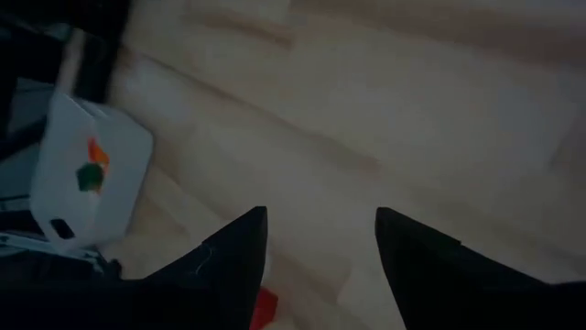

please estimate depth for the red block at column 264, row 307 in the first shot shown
about 30.9 cm
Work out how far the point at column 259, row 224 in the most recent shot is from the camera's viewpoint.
about 9.0 cm
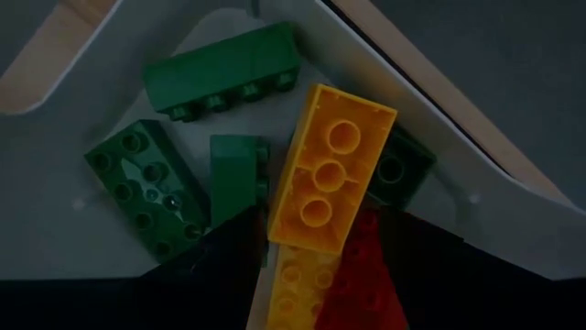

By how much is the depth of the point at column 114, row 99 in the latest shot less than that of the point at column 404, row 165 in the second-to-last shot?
9.9 cm
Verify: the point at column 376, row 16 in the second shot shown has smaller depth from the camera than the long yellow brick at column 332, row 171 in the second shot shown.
no
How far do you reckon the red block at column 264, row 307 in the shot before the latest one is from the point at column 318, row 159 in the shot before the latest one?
about 16.4 cm
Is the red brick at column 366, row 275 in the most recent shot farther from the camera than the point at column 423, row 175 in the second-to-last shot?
no
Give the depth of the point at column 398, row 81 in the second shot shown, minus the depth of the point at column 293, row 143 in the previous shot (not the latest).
-20.5 cm
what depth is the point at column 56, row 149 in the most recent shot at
about 15.8 cm
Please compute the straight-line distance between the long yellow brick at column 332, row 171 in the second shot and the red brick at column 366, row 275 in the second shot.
about 5.3 cm
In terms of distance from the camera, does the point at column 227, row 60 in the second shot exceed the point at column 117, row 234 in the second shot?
no
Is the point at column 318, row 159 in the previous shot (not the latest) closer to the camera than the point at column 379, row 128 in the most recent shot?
no
